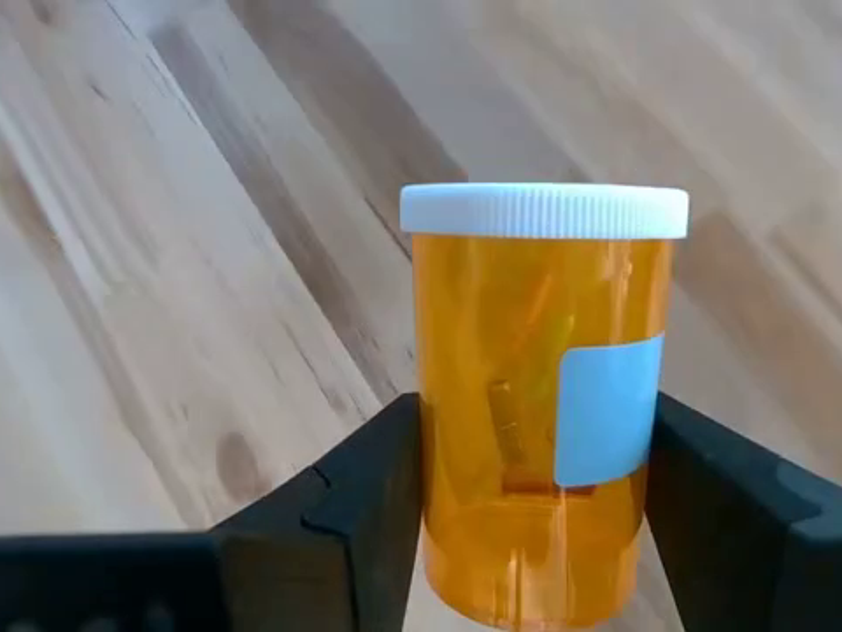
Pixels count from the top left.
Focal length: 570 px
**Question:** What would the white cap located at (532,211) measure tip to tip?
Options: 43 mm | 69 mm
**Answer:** 43 mm

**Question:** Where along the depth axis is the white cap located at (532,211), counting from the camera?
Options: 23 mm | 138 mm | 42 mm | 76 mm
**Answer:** 76 mm

